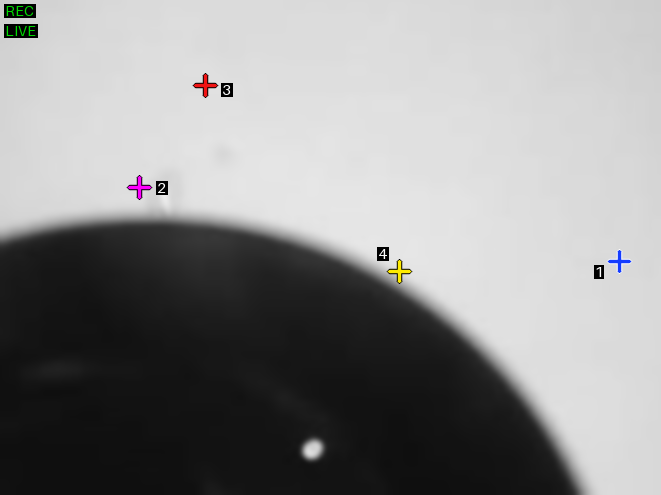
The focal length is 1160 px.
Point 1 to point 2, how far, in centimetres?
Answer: 17.2 centimeters
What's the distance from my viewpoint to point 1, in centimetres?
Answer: 41.3 centimeters
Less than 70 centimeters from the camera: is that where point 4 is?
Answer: yes
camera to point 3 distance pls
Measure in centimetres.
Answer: 39.1 centimeters
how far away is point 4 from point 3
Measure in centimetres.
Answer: 9.1 centimeters
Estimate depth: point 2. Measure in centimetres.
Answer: 36.7 centimeters
